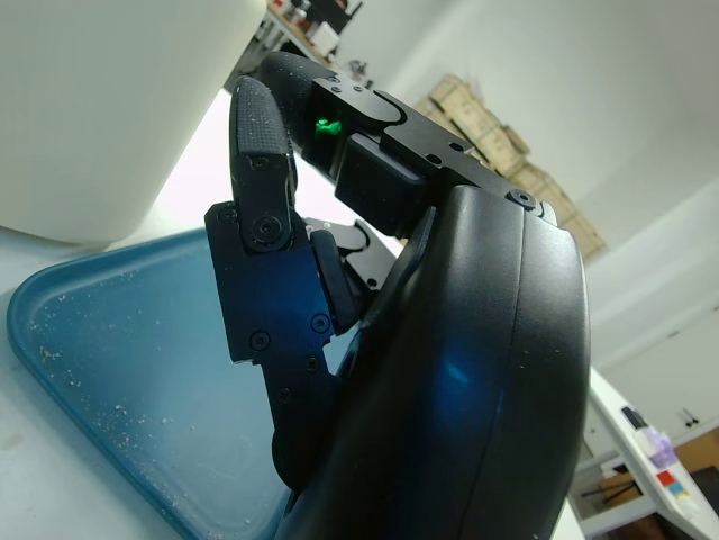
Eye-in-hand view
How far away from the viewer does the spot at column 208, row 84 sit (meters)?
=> approx. 0.165m
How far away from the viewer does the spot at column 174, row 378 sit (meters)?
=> approx. 0.187m
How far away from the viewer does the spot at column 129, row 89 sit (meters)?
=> approx. 0.147m
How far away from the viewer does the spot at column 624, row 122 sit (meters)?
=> approx. 2.888m
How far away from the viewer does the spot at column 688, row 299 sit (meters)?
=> approx. 2.944m
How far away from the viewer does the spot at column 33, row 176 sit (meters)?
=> approx. 0.159m
